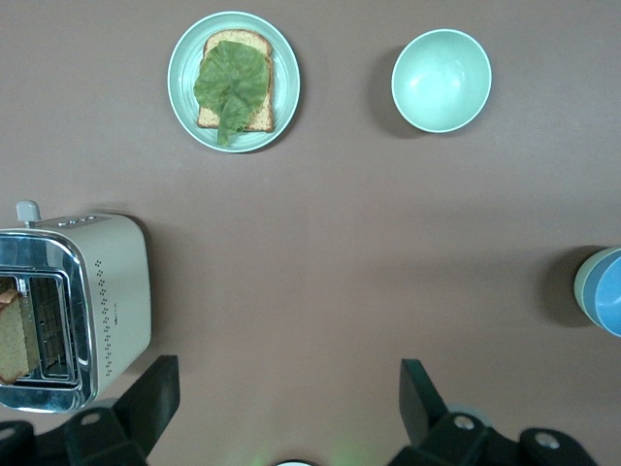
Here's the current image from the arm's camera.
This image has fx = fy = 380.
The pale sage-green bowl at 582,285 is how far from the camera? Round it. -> About 56 centimetres
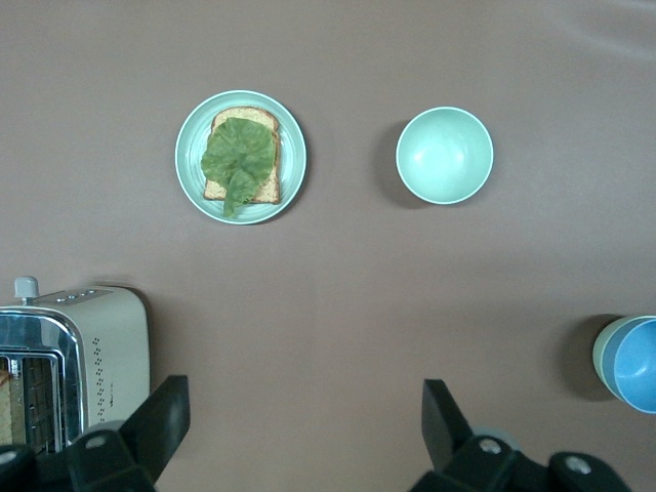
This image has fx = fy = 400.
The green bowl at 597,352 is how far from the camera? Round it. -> About 58 centimetres
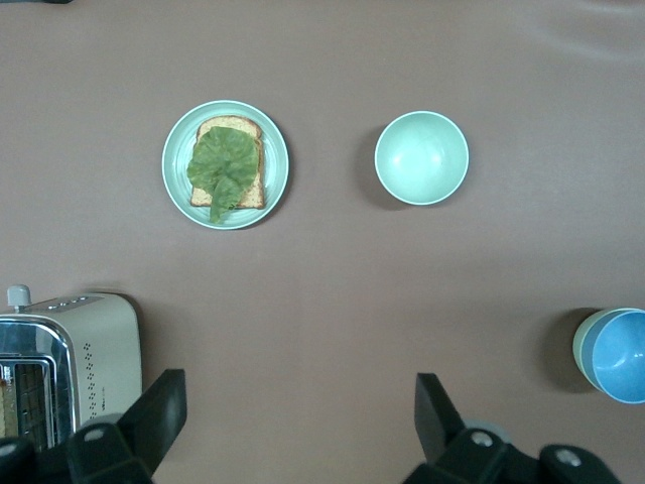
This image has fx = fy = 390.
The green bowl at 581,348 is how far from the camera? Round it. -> About 58 centimetres
